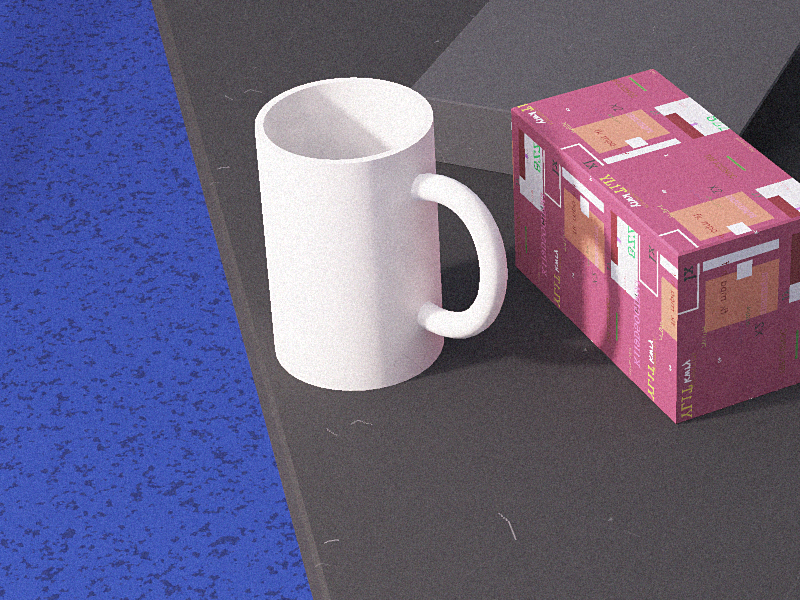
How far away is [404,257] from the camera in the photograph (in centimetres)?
92.9

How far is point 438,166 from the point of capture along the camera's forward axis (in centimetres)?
109.4

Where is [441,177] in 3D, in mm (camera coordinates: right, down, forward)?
(15, -44, 913)

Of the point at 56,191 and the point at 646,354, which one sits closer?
the point at 646,354

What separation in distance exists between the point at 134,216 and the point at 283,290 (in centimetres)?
171.5

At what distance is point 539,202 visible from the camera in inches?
38.65

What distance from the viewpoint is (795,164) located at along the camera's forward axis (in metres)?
1.080

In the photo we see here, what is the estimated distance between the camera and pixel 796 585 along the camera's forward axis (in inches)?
33.25

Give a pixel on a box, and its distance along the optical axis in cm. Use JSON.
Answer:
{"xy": [661, 240], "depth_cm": 89.4}

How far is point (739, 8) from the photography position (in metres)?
1.137

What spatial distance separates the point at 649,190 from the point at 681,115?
5.8cm

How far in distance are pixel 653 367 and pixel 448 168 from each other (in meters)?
0.197

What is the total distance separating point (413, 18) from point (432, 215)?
0.297 meters

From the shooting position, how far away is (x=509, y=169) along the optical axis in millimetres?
1082

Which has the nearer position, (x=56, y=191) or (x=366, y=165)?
(x=366, y=165)

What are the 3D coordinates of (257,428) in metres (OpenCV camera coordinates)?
(-0.131, 0.118, 2.309)

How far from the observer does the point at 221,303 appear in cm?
249.1
